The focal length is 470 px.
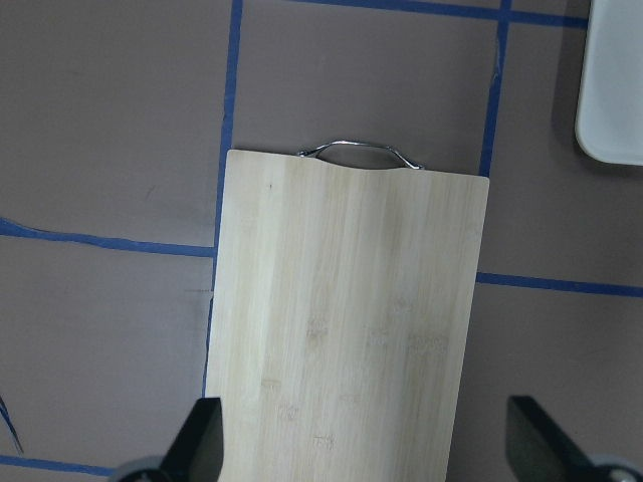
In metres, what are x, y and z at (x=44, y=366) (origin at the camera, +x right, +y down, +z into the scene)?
(-0.277, 0.122, 0.461)

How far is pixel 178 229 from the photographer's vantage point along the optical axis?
0.443 metres

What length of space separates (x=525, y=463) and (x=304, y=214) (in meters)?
0.315

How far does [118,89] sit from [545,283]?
43.8 cm

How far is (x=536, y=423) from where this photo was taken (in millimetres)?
126

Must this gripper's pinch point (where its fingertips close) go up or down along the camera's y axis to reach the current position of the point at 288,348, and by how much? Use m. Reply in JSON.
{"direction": "down", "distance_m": 0.042}

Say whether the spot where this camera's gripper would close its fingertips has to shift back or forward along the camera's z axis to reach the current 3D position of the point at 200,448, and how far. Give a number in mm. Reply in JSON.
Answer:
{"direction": "back", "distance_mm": 38}

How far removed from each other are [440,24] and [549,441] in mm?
392

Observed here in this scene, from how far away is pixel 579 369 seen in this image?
44.8 centimetres

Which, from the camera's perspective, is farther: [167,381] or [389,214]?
[167,381]

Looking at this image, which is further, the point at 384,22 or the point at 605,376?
the point at 605,376

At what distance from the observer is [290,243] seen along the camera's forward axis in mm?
427

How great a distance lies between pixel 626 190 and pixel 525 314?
14.7cm

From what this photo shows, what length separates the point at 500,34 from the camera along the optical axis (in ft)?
1.370

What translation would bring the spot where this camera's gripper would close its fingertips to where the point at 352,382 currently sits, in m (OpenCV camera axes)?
(0.014, 0.074, 0.278)

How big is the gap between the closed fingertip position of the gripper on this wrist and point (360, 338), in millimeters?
276

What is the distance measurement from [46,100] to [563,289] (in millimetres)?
516

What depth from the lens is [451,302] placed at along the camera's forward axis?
0.429 metres

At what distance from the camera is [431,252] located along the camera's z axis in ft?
1.393

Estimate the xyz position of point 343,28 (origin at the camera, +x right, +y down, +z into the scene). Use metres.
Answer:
(0.017, -0.194, 0.420)

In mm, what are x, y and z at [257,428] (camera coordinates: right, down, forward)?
(-63, 177, 445)

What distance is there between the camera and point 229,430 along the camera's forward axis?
1.464 feet

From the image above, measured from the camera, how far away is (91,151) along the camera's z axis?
1.433 feet

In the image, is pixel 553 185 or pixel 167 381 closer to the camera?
pixel 553 185

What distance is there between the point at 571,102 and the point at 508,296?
0.186 m
